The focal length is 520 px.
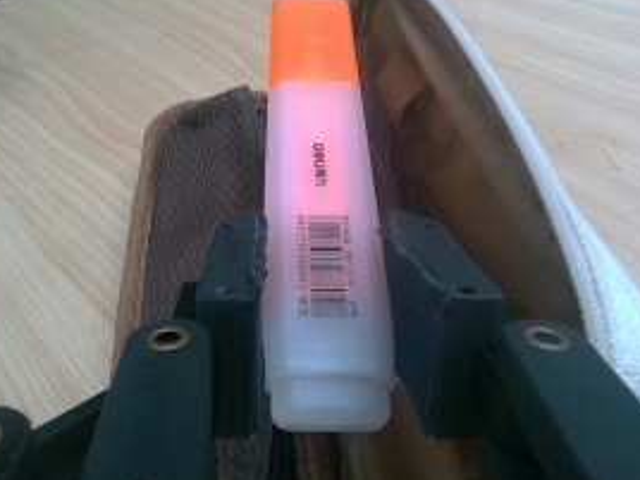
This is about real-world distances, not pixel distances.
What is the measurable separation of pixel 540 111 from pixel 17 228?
0.29 metres

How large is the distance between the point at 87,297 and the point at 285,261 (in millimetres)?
159

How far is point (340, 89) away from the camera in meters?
0.15

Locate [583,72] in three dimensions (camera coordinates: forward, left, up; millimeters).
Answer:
(323, -159, 102)

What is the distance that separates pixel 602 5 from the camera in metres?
0.38

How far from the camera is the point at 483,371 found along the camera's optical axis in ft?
0.25

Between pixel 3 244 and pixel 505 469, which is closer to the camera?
pixel 505 469

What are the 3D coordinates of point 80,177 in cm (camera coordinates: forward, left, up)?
(27.5, 13.2, 3.4)

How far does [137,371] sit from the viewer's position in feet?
0.20

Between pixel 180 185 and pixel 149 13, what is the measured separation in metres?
0.27

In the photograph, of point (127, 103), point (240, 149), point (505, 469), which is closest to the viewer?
point (505, 469)

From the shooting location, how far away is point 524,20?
1.206ft

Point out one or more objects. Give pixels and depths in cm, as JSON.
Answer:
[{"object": "orange highlighter", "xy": [318, 194], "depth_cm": 11.6}]

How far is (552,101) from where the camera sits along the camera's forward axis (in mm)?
305

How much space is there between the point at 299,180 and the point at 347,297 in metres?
0.04

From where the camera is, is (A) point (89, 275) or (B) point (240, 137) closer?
(B) point (240, 137)

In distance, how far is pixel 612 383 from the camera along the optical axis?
0.06m

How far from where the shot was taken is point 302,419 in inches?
3.53
